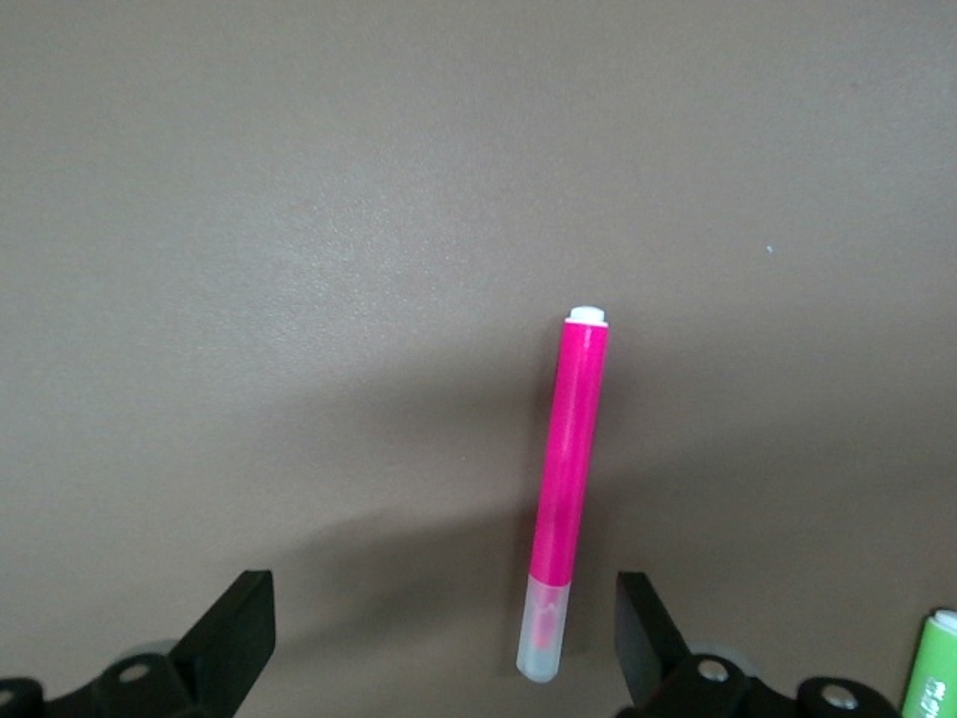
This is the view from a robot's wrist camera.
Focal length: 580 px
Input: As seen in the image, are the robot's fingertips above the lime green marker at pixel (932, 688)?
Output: yes
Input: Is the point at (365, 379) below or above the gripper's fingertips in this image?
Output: above
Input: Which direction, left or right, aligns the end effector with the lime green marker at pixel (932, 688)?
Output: right
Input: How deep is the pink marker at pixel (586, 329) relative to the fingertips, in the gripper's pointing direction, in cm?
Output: 3.0
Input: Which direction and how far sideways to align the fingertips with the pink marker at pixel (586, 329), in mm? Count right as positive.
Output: 44
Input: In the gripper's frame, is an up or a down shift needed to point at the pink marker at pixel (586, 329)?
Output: up
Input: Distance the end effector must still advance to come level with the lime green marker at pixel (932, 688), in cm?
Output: 5.2
